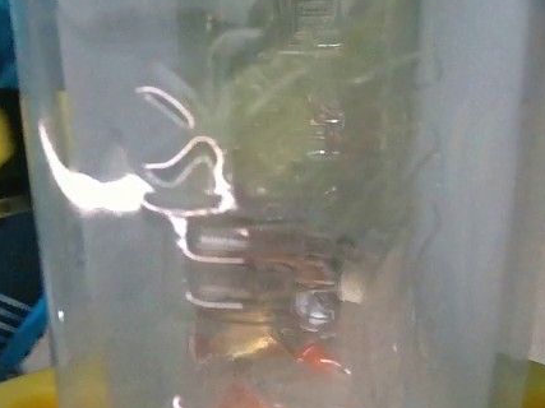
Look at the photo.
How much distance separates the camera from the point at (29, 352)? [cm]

Estimated at 75.4 centimetres.

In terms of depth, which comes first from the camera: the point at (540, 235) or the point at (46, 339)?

The point at (540, 235) is closest.

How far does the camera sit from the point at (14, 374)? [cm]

The point at (14, 374) sits about 74.5 centimetres away.

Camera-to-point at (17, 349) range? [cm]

77.1 centimetres or so.

